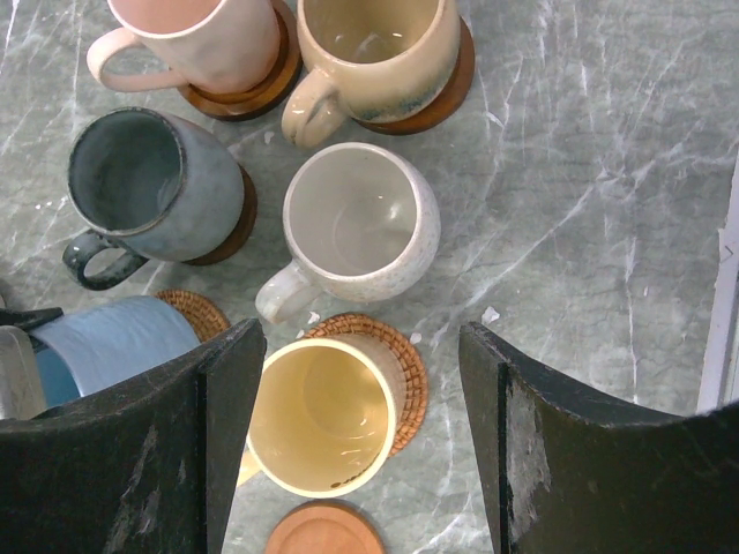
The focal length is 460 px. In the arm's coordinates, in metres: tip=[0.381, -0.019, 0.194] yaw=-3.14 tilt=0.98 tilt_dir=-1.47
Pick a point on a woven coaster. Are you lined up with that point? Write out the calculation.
Woven coaster: at (348, 323)
Spot straight below the gripper: (409, 320)
Gap right in the picture ≈ -0.045 m
Gap up in the picture ≈ -0.003 m
Picture right, in the arm's axes = (cos(yaw), sin(yaw)) = (cos(-3.14), sin(-3.14)) = (-1.000, -0.002)
Picture up, in the arm's axes = (-sin(yaw), cos(yaw)) = (0.002, -1.000)
Move = gap right × picture right + gap up × picture up = -0.045 × (-1.000, -0.002) + (-0.003) × (0.002, -1.000) = (0.045, 0.003) m
Target = tip + move = (0.381, -0.019) + (0.045, 0.003) = (0.426, -0.016) m
Length of the move = √(0.045² + 0.003²) = 0.045 m
Lined up (within 0.02 m)? 0.045 ≥ 0.02, so no
